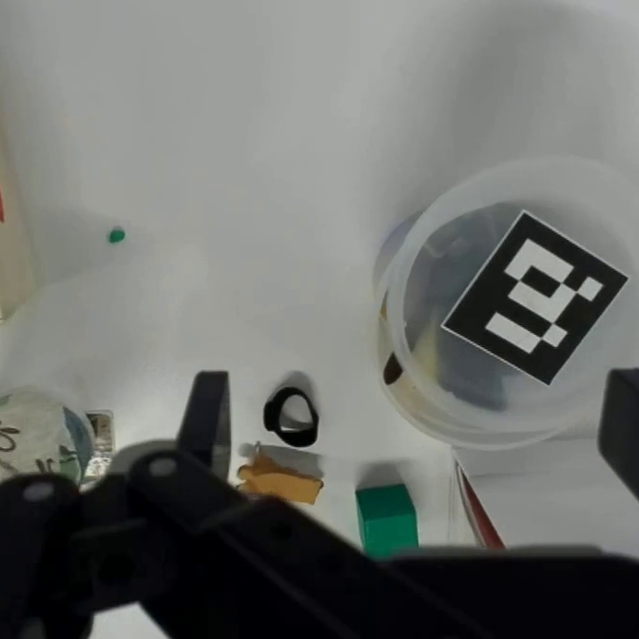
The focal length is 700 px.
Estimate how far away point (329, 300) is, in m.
0.370
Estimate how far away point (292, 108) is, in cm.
33.8
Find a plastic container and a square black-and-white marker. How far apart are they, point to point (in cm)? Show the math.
Plastic container: at (459, 393), depth ~ 31.2 cm
Square black-and-white marker: at (544, 288), depth ~ 28.6 cm
Difference in the image plane ~ 5.4 cm
Depth difference = 31.2 - 28.6 = 2.6 cm
Total distance = sqrt(difference in the image plane**2 + depth difference**2) = sqrt(5.4**2 + 2.6**2) = 6.0 cm
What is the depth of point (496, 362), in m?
0.307
